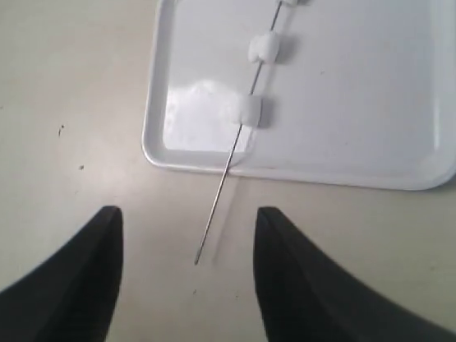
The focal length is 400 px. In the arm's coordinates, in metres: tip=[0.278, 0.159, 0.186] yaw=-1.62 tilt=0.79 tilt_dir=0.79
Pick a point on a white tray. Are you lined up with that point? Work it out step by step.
White tray: pixel (360, 94)
Spot straight below the gripper: (360, 210)
Error right in the image ~ 0.001 m
Error up in the image ~ 0.081 m
Image right, in the arm's axes = (cos(yaw), sin(yaw)) = (cos(-1.62), sin(-1.62)) = (-0.049, -0.999)
Image up, in the arm's axes = (-sin(yaw), cos(yaw)) = (0.999, -0.049)
Move = error right * image right + error up * image up = 0.001 * (-0.049, -0.999) + 0.081 * (0.999, -0.049) = (0.081, -0.005) m
Goal = tip + move = (0.278, 0.159) + (0.081, -0.005) = (0.359, 0.154) m
Length of the move = sqrt(0.081**2 + (-0.005)**2) = 0.081 m
Lined up (within 0.02 m)? 0.081 >= 0.02, so no
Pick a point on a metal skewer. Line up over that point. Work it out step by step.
Metal skewer: pixel (274, 20)
Spot straight below the gripper: (360, 210)
Error right in the image ~ -0.068 m
Error up in the image ~ 0.155 m
Image right, in the arm's axes = (cos(yaw), sin(yaw)) = (cos(-1.62), sin(-1.62)) = (-0.049, -0.999)
Image up, in the arm's axes = (-sin(yaw), cos(yaw)) = (0.999, -0.049)
Move = error right * image right + error up * image up = -0.068 * (-0.049, -0.999) + 0.155 * (0.999, -0.049) = (0.158, 0.060) m
Goal = tip + move = (0.278, 0.159) + (0.158, 0.060) = (0.436, 0.219) m
Length of the move = sqrt(0.158**2 + 0.060**2) = 0.169 m
Lined up before the move (within 0.02 m)? 0.169 >= 0.02, so no
